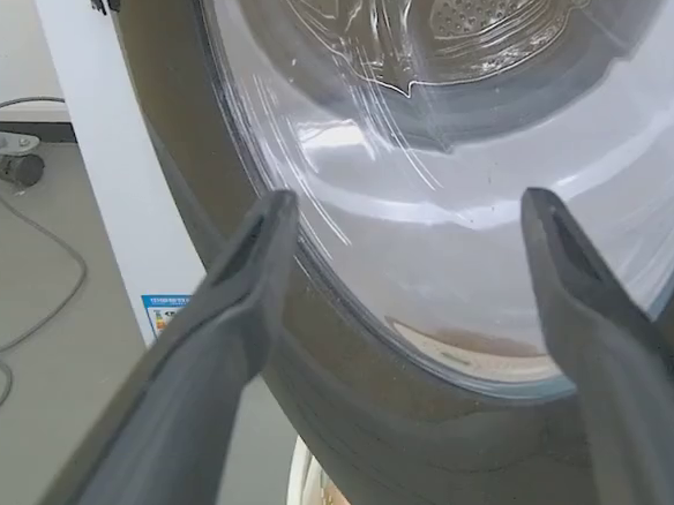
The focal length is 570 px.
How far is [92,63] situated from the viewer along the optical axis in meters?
0.439

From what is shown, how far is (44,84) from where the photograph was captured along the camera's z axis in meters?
1.048

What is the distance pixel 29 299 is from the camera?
83.1cm

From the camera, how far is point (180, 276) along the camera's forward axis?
1.923ft

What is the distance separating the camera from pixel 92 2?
0.381 meters

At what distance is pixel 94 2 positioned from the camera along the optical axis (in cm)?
38.1

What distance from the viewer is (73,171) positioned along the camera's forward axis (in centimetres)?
105.6

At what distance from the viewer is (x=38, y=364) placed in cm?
74.3

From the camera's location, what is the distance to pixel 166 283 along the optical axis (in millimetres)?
594
